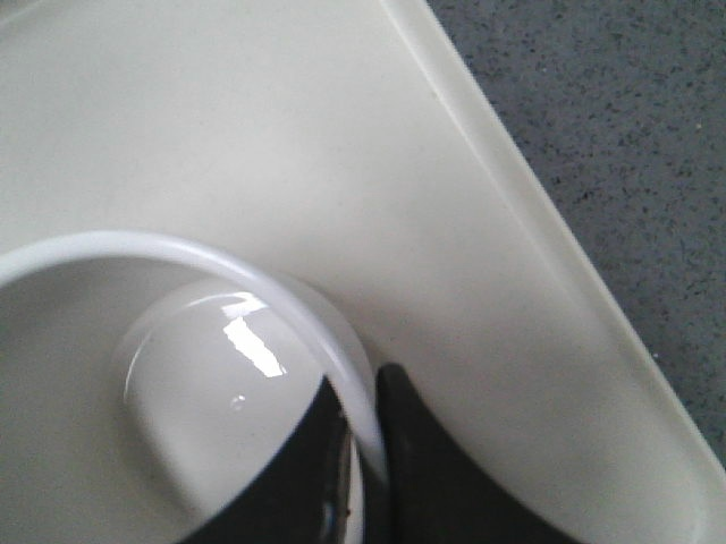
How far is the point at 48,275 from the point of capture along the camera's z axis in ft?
0.351

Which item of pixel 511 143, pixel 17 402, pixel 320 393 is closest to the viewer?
pixel 320 393

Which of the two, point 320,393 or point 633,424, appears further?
point 633,424

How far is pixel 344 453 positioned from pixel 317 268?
0.382 feet

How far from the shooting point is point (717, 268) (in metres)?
0.213

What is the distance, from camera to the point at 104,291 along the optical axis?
0.136 meters

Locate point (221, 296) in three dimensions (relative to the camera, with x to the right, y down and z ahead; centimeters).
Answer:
(-4.2, 1.1, 17.0)

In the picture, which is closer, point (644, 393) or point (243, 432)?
point (243, 432)

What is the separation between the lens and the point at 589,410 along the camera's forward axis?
20.1 centimetres

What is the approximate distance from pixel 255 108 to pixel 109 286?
89mm

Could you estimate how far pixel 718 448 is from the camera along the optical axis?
0.208 m

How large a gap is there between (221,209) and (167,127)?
0.033 metres

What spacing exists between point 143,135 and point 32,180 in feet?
0.128

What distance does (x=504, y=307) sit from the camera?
201mm

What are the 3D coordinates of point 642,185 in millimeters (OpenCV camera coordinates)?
(106, -28, 211)

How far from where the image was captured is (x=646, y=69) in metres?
0.214

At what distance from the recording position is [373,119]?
0.655 ft

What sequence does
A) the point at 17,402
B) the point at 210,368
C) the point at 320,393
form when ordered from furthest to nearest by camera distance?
the point at 210,368, the point at 17,402, the point at 320,393

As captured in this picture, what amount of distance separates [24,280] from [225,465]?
0.090m

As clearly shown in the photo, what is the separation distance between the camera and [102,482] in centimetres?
15.1

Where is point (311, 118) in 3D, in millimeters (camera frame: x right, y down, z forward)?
(-17, -50, 197)

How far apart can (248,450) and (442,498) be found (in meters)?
0.114

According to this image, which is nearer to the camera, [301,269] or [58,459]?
[58,459]
